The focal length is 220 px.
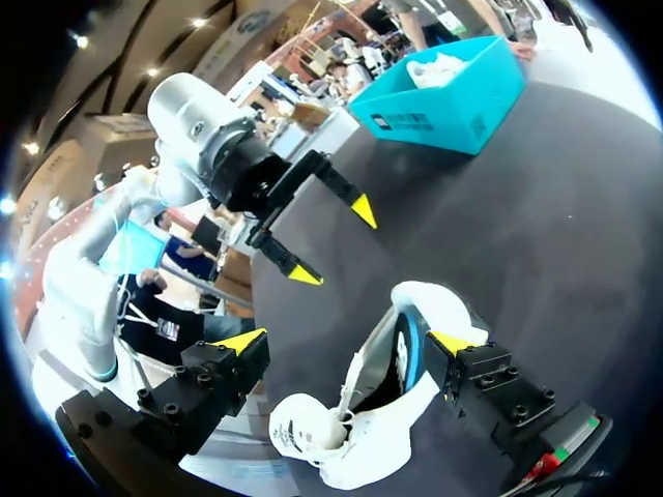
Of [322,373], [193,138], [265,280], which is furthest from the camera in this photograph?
[265,280]

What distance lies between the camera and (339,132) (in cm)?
118.3

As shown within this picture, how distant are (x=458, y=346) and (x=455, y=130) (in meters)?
0.35

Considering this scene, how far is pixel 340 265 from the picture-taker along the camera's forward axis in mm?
429

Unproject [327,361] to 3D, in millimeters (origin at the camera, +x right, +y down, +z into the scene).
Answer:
(-31, 179, 332)

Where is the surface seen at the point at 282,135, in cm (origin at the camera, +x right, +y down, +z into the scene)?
(-39.3, -73.6, 115.6)

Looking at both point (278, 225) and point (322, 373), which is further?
point (278, 225)

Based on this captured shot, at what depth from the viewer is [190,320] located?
0.94 m

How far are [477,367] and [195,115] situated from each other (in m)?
0.32

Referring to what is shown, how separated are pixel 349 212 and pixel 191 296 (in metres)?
3.25

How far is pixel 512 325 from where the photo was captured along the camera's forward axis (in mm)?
174

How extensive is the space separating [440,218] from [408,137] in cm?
25.2

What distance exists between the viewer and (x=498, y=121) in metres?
0.28

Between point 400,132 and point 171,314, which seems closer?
point 400,132

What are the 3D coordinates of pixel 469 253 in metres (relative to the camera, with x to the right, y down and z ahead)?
(0.161, -0.002, 0.252)

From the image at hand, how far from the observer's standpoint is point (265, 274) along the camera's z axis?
682mm

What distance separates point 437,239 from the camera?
0.978 ft

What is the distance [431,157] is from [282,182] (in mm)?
317

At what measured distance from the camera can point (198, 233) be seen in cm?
169.1

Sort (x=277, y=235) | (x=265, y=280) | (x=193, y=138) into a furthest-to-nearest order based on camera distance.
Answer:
1. (x=277, y=235)
2. (x=265, y=280)
3. (x=193, y=138)

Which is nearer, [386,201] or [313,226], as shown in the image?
[386,201]

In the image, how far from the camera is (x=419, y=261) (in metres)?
0.30

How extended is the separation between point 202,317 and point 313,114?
1395 millimetres
